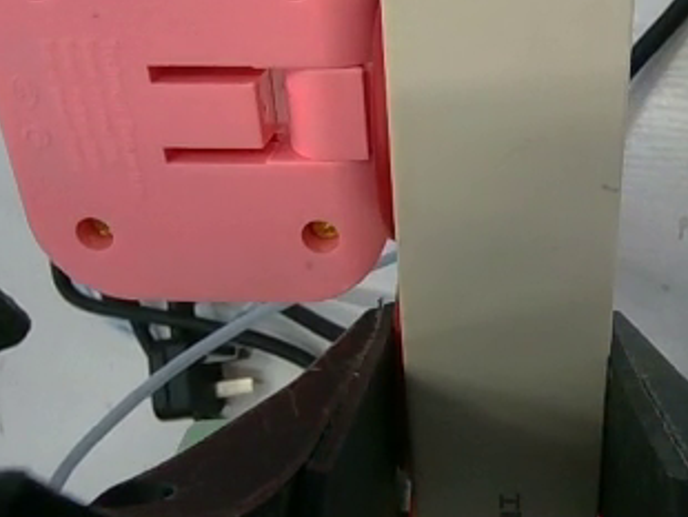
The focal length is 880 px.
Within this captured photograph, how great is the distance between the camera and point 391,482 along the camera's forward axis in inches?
5.02

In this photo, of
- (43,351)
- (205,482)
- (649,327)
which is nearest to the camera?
(205,482)

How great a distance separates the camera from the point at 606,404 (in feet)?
0.38

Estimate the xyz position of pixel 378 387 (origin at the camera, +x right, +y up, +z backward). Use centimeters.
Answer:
(0.5, -1.7, -11.6)

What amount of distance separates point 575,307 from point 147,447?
0.36 meters

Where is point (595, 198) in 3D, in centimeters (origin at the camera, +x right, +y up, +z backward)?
(3.0, 0.7, -10.2)

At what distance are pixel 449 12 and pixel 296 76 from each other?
0.114 feet

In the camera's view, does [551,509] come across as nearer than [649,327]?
Yes

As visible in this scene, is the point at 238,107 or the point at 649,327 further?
the point at 649,327

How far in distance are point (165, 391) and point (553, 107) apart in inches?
12.58

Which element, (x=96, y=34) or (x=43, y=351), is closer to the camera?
(x=96, y=34)

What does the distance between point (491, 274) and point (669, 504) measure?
0.141 ft

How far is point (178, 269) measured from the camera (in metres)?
0.14

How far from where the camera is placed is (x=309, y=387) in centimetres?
11.0

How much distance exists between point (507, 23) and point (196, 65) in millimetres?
50

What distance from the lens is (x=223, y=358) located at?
391 millimetres

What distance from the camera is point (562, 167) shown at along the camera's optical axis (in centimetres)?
10.1

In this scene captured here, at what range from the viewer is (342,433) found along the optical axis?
0.311 ft

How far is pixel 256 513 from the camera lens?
0.219 ft

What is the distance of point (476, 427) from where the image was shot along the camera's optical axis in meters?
0.12

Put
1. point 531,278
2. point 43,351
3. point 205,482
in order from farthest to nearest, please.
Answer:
point 43,351 > point 531,278 > point 205,482

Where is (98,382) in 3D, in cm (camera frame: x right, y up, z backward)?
(-11.9, -6.1, -46.4)

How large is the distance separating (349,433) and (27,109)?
72 mm
